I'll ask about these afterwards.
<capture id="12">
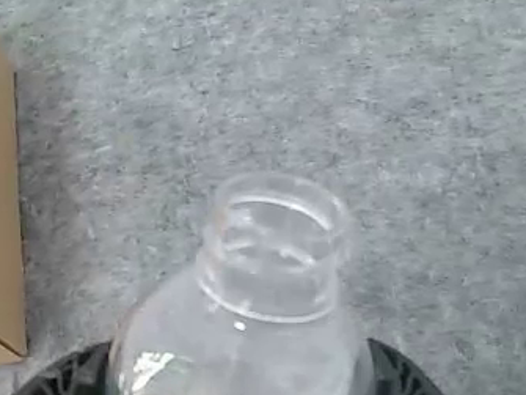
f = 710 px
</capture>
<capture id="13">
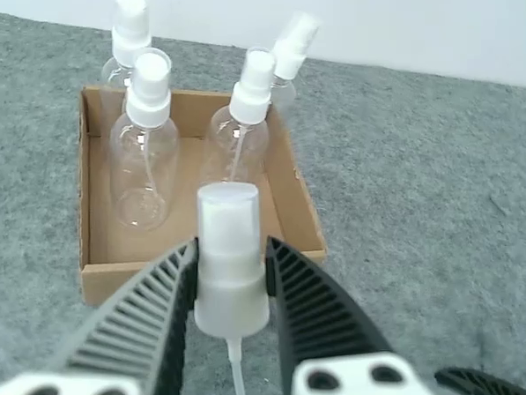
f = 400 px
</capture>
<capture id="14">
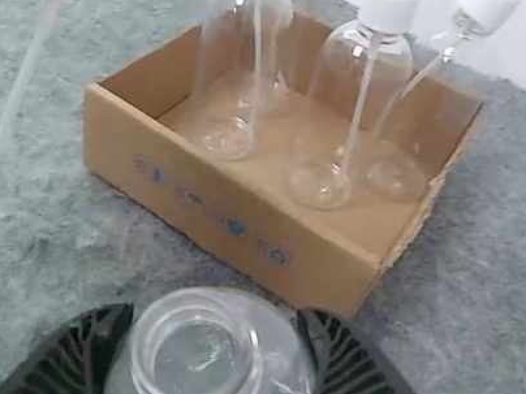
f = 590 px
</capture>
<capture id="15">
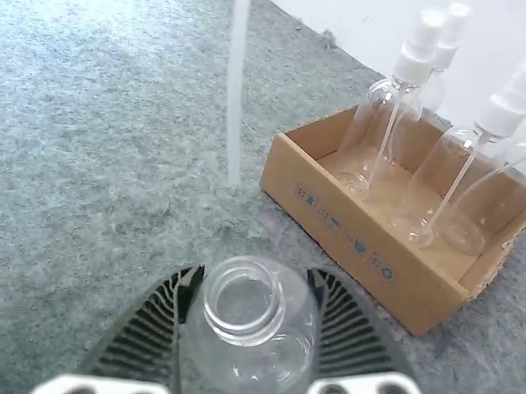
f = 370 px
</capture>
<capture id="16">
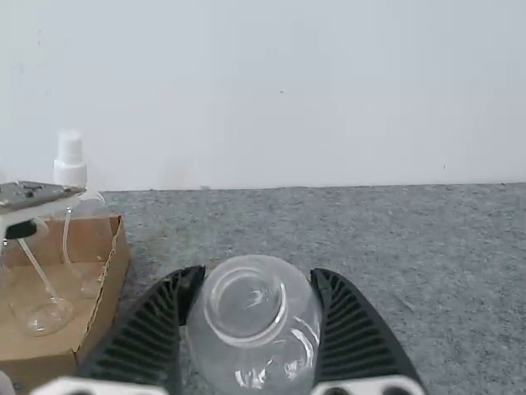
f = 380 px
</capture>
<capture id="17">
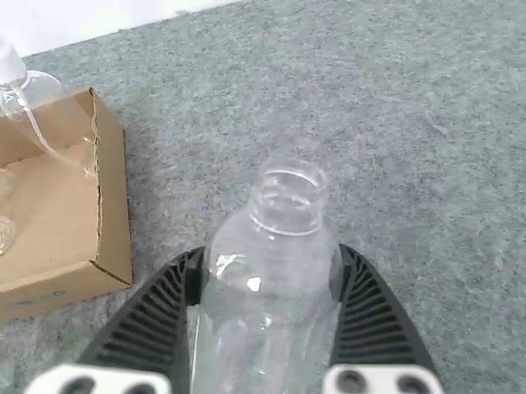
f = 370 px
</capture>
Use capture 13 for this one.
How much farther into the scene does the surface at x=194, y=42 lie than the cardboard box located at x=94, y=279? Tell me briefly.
The surface at x=194, y=42 is 23.9 cm farther back.

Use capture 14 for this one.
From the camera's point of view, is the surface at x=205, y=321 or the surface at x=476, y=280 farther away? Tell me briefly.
The surface at x=476, y=280 is deeper.

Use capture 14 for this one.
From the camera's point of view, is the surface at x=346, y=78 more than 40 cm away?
Nope.

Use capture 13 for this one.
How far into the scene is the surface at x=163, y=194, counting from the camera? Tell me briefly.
Looks like 28.7 cm.

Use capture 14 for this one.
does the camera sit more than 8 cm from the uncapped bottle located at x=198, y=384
Yep.

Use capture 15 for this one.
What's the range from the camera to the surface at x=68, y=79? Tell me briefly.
Depth: 33.8 cm.

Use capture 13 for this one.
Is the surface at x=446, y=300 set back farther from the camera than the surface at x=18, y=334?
Yep.

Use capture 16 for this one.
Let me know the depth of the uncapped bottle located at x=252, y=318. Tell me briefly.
11.1 cm.

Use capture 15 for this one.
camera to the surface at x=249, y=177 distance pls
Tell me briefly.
30.5 cm, roughly.

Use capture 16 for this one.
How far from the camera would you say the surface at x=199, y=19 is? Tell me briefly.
42.1 cm or so.

